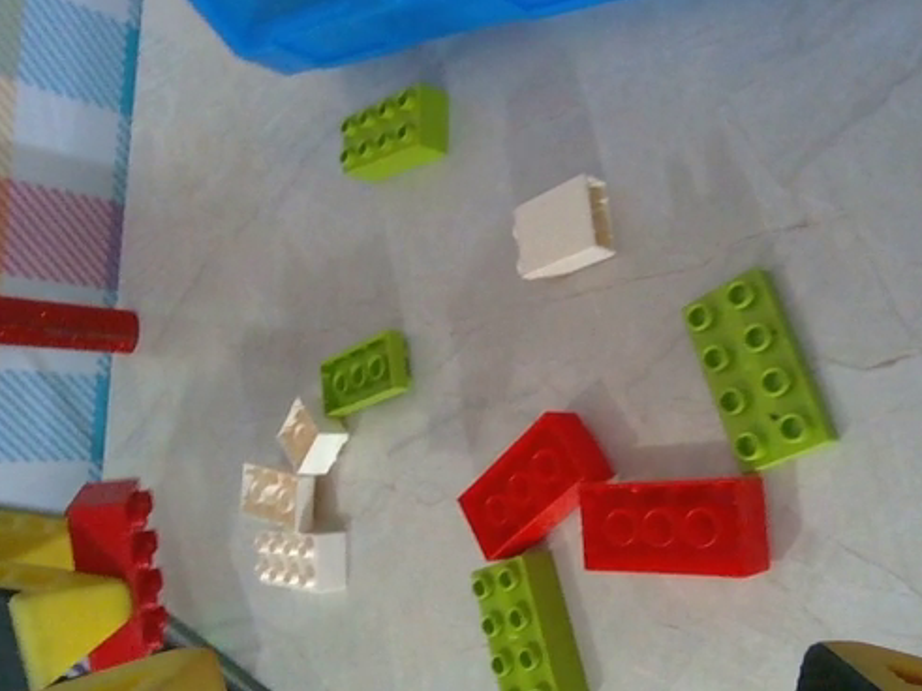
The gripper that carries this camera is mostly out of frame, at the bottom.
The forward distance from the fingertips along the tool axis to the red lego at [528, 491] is 0.185 metres.
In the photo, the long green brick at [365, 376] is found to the left of the gripper.
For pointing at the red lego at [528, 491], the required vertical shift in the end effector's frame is down.
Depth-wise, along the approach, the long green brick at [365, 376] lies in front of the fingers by 0.288 metres.
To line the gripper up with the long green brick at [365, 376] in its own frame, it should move 0.074 metres left and 0.084 metres down.
